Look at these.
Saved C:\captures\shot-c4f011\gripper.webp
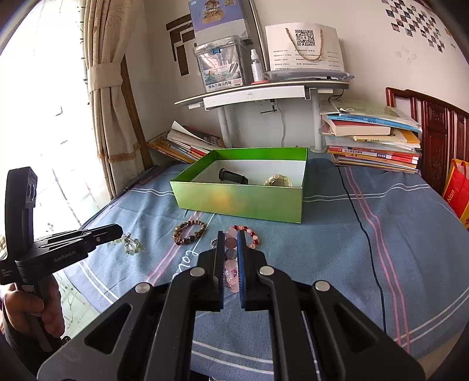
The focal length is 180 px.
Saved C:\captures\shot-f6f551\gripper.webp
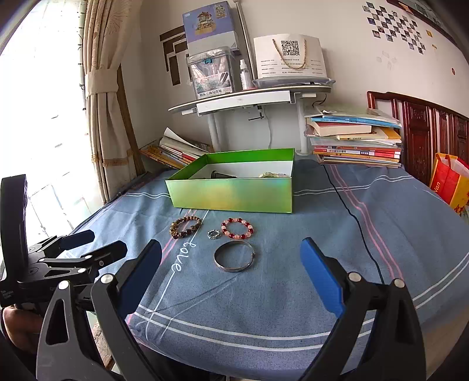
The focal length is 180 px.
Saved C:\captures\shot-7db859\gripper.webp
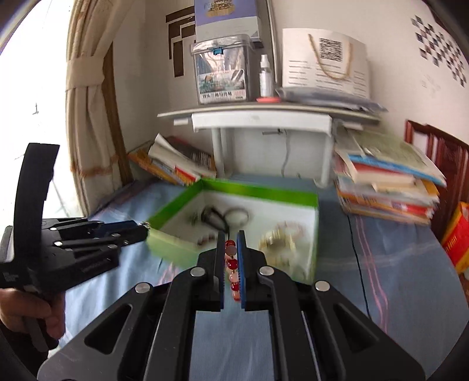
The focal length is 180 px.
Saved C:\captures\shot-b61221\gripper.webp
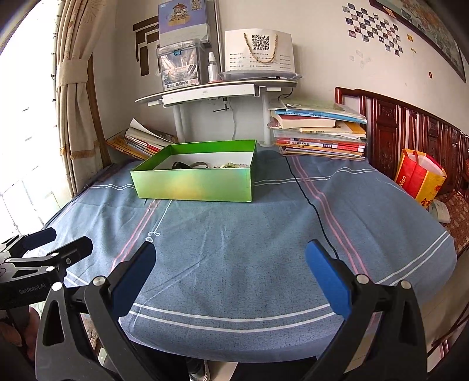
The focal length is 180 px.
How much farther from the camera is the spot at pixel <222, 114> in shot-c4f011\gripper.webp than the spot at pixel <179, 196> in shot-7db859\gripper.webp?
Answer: 257 millimetres.
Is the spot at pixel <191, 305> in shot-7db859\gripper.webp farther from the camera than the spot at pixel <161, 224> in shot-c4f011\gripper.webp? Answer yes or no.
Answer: No.
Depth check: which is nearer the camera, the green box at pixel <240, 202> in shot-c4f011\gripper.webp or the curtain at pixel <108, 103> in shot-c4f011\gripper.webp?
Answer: The green box.
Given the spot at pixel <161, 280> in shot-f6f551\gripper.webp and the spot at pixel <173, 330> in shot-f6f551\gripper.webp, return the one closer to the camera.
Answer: The spot at pixel <173, 330> in shot-f6f551\gripper.webp.
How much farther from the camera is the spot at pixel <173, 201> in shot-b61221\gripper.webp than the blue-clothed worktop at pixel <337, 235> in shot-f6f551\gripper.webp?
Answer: 138 millimetres.
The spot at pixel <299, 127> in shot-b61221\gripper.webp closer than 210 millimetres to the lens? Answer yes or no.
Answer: No.
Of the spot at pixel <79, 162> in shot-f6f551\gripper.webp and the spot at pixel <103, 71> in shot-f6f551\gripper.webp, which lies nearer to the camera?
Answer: The spot at pixel <103, 71> in shot-f6f551\gripper.webp.
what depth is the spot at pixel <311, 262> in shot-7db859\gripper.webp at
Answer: 194 millimetres.
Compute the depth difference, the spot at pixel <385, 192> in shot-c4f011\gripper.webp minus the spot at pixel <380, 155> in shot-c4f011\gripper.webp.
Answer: -69 millimetres.
